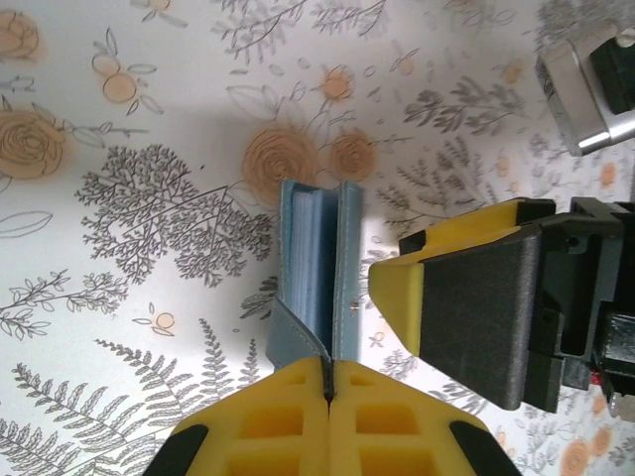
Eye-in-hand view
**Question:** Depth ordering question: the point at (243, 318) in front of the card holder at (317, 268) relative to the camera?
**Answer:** no

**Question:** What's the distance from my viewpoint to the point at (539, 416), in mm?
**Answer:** 304 mm

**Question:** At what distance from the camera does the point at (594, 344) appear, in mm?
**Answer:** 116 mm

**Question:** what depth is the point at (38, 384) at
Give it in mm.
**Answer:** 156 mm

